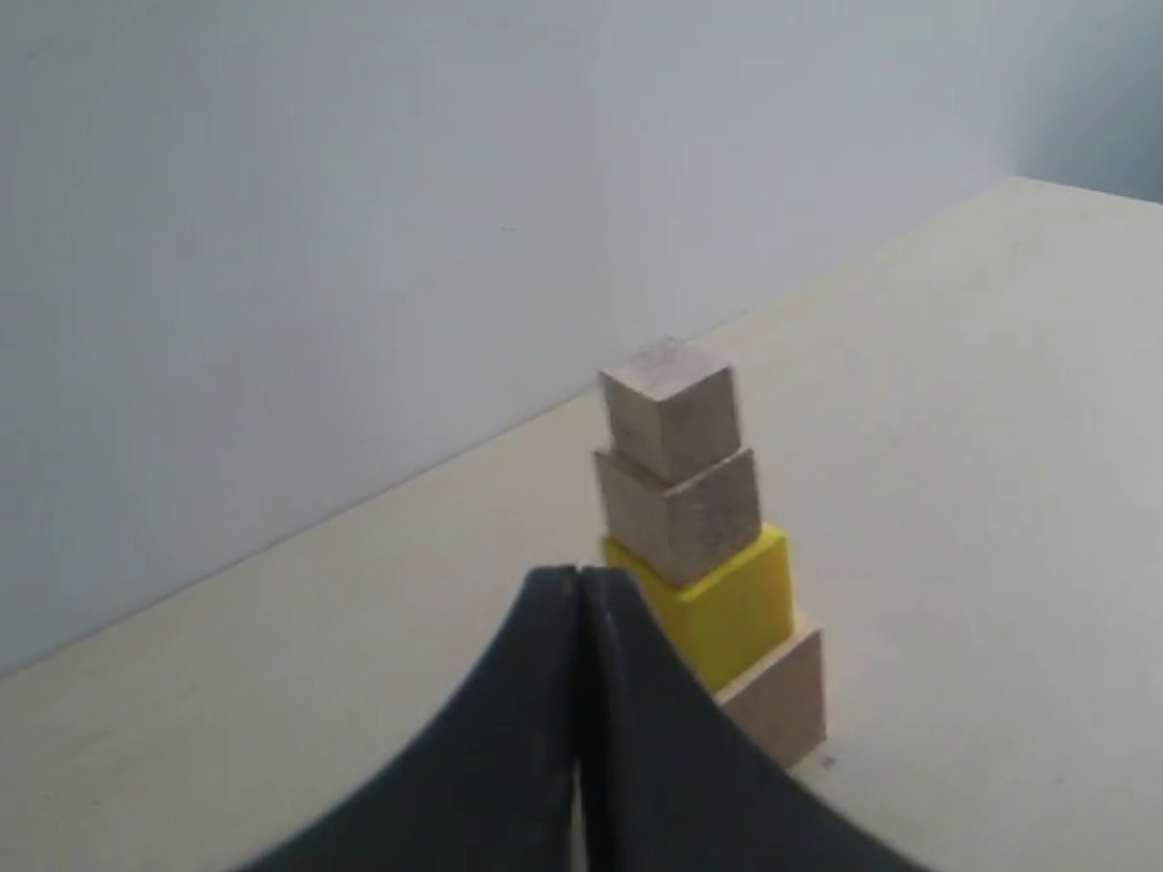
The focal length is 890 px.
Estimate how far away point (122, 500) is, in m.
0.59
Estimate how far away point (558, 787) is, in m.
0.07
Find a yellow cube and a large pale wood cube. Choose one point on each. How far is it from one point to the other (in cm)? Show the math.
Yellow cube: at (724, 622), depth ≈ 38.7 cm
Large pale wood cube: at (673, 395), depth ≈ 33.5 cm
Offset across the image ≈ 10.2 cm
Depth offset = 38.7 - 33.5 = 5.2 cm
Straight-line distance = √(offset across the image² + depth offset²) = √(10.2² + 5.2²) = 11.4 cm
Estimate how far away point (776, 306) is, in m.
0.87
